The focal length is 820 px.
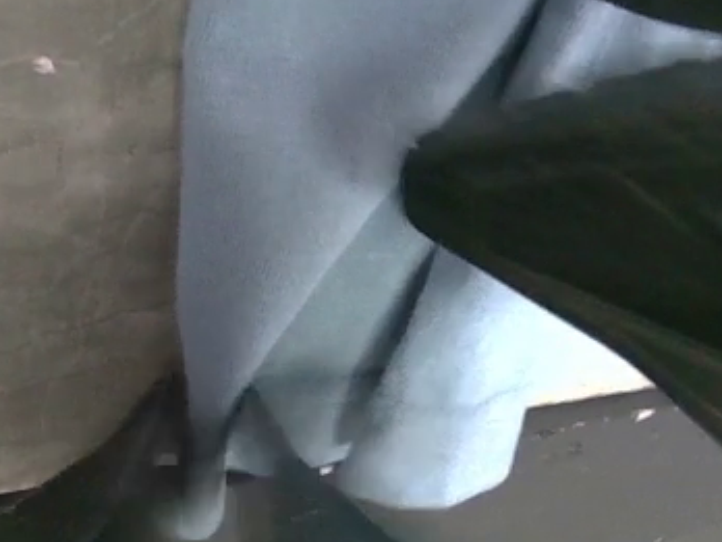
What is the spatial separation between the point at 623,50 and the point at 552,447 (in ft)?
0.389

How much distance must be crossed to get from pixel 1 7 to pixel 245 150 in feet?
0.125

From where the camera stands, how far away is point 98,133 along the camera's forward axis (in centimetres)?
11.3

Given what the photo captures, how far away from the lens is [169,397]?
13.4 centimetres

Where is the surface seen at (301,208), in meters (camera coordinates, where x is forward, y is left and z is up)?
(0.122, 0.009, 0.009)

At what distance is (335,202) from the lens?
12.3cm

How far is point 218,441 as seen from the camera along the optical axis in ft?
0.454

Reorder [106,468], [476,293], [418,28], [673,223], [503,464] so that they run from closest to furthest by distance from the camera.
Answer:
[673,223], [106,468], [418,28], [476,293], [503,464]

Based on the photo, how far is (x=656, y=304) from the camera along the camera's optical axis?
0.261 ft

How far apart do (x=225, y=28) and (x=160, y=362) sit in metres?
0.061

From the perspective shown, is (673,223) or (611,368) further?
(611,368)

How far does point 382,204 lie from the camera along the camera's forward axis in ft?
0.426

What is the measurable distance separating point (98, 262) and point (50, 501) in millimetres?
48

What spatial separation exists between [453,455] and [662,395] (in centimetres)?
10.2

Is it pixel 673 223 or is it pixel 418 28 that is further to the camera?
pixel 418 28

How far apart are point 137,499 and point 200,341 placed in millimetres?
43

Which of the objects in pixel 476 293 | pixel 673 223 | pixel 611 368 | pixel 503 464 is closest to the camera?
pixel 673 223

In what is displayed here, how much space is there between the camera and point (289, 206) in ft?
0.399

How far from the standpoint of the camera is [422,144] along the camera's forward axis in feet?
0.288

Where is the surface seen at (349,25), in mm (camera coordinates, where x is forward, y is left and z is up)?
(113, 2, 33)

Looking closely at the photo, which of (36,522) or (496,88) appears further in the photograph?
(496,88)

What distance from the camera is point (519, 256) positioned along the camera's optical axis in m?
0.086

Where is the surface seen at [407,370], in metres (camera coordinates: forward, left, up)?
(0.151, -0.008, -0.018)
